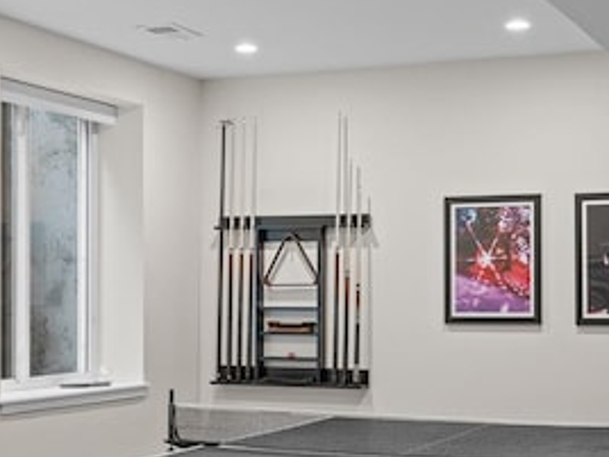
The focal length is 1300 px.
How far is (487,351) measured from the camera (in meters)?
6.25

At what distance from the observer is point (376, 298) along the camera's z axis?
6.48 metres

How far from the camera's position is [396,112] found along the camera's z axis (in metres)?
6.51

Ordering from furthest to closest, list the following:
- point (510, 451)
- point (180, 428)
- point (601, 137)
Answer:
point (601, 137), point (180, 428), point (510, 451)

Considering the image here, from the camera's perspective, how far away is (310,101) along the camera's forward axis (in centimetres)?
670

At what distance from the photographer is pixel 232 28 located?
18.4ft

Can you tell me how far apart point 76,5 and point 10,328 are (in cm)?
152

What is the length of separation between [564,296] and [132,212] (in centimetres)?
213

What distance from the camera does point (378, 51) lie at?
6.11 m

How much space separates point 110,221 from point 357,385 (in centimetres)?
147

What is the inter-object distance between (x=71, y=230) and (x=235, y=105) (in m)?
1.14

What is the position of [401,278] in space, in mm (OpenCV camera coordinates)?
(479, 248, 6444)

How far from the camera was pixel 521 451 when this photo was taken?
4169 millimetres

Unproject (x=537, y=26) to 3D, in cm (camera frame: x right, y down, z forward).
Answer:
(98, -85, 555)

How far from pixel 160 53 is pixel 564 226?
2070 millimetres

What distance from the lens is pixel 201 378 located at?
6813 mm

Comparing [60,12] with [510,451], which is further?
[60,12]

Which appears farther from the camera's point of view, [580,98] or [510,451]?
[580,98]

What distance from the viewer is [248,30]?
5650mm

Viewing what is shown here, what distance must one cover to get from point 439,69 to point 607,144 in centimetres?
91

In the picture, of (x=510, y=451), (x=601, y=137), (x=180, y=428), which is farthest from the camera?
(x=601, y=137)

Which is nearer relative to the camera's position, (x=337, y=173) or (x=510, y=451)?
(x=510, y=451)

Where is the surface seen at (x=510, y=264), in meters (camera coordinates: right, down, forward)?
(0.99, 0.18, 6.24)
